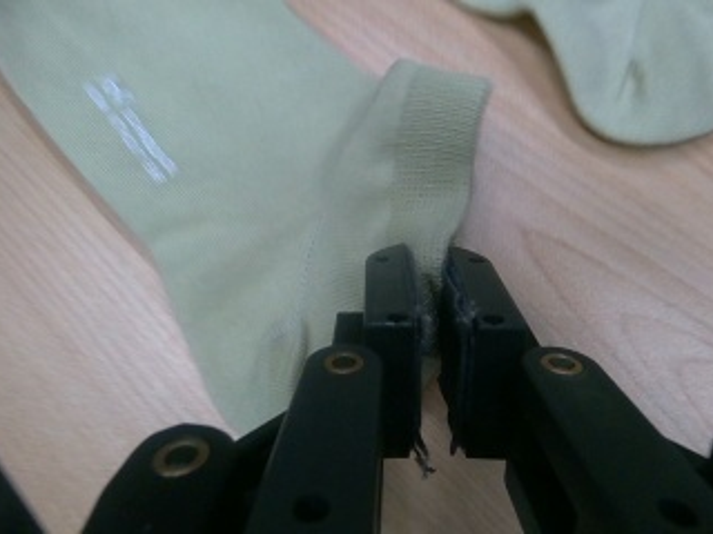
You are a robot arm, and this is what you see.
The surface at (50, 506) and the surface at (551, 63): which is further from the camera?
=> the surface at (551, 63)
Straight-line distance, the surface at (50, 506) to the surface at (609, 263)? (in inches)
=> 5.7 inches
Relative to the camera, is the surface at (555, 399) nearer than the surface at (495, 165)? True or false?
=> true
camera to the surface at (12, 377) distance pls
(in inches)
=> 4.8 inches
